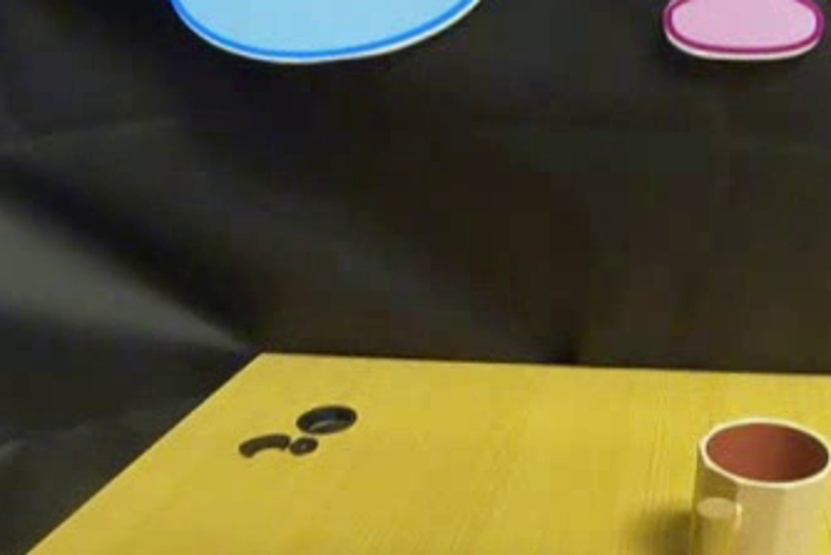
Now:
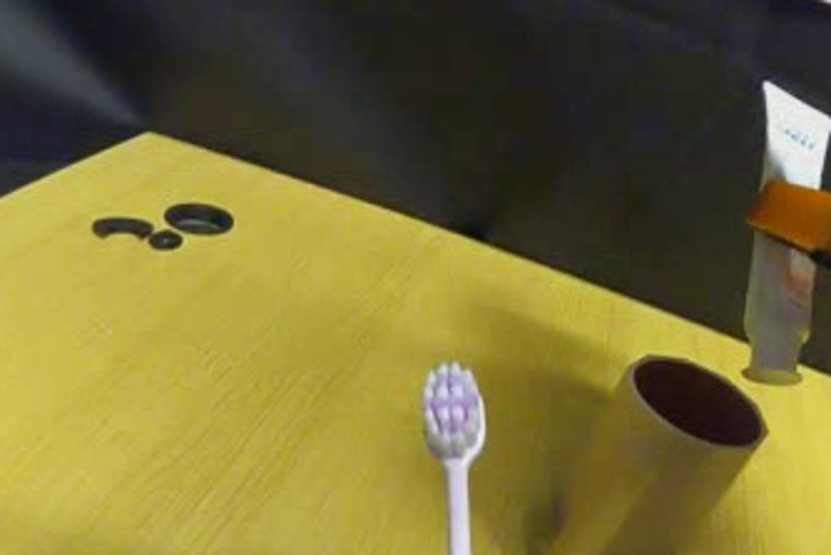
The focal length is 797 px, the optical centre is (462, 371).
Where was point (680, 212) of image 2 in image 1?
[734, 284]
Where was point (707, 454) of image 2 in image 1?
[784, 492]
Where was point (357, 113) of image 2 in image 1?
[427, 287]
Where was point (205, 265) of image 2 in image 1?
[343, 457]
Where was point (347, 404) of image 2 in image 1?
[493, 536]
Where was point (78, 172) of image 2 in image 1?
[213, 405]
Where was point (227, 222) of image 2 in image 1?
[352, 416]
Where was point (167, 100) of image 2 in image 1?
[269, 323]
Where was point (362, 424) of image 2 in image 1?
[504, 552]
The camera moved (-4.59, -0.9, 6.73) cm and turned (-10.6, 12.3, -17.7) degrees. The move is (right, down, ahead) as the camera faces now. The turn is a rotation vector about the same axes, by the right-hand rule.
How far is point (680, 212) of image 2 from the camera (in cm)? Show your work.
Match in image 1: (734, 284)
Lens distortion: too large to triangulate
Estimated depth ≈ 59.1 cm
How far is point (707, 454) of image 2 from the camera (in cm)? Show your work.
Match in image 1: (784, 492)
Lens distortion: too large to triangulate
Estimated depth ≈ 33.3 cm
